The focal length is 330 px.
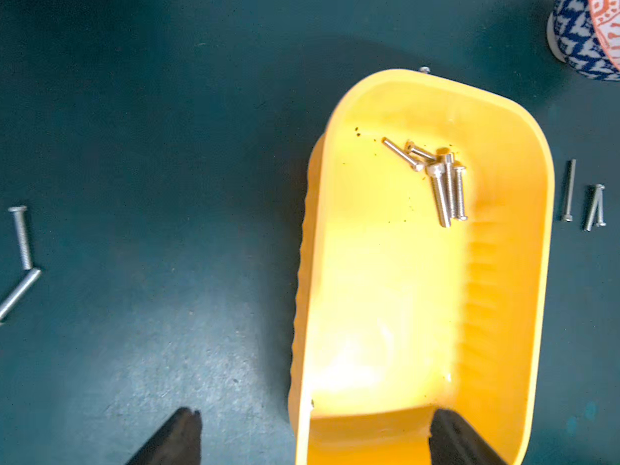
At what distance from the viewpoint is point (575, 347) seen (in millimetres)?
316

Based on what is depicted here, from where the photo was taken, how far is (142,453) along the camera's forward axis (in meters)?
0.08

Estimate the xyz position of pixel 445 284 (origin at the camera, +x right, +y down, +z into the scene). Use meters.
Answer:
(0.110, 0.039, 0.268)

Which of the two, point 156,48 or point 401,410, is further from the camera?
point 401,410

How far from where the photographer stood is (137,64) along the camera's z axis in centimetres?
20.1

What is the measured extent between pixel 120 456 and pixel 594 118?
0.47 meters

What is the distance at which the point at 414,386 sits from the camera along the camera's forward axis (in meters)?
0.26

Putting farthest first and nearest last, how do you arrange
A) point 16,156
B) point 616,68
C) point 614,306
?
point 614,306, point 616,68, point 16,156

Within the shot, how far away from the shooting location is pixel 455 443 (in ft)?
0.26

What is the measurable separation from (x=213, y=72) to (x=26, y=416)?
0.22 m

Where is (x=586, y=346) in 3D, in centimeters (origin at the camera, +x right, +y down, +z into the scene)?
(27.4, 10.6, 32.1)

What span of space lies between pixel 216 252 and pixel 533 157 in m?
0.22

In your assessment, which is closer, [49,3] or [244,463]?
[49,3]

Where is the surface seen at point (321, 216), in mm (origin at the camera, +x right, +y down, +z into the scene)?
(6, -8, 173)

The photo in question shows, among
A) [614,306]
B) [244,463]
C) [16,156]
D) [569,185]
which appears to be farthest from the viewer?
[614,306]

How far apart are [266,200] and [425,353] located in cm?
16.9

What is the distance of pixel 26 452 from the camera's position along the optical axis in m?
0.19

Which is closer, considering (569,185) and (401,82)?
(401,82)

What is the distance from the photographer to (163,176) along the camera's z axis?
0.21m

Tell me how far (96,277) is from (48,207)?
4.4 centimetres

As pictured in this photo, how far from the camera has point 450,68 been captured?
10.48 inches

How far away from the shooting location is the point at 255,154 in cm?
22.2

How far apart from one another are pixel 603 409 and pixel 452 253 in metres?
0.25
